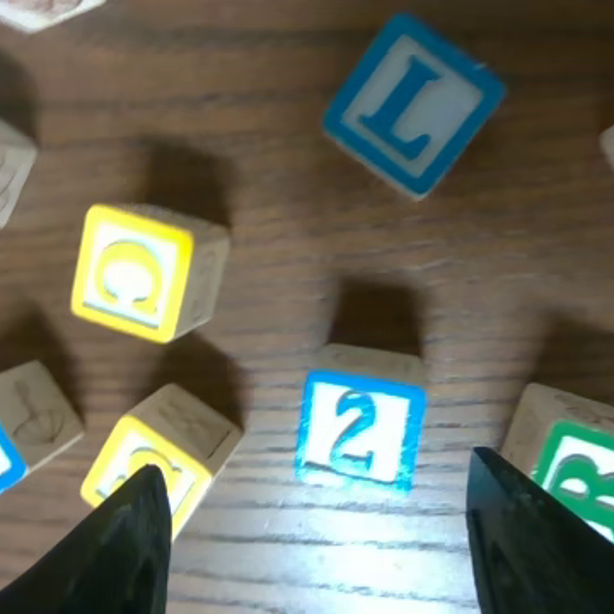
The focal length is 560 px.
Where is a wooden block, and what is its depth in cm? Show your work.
Location: (156, 253)
Opposite edges: (80, 255), (219, 289)
Span in pixels = √((219 - 80)² + (289 - 255)²) = 143 px
Real span ≈ 3.9 cm
Depth = focal length · real span / span in pixels = 560 · 3.9 / 143 = 15.3 cm
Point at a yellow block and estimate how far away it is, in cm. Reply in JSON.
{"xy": [135, 449], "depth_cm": 14.9}
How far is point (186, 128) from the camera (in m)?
0.164
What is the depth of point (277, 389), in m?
0.171
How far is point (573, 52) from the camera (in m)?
0.142
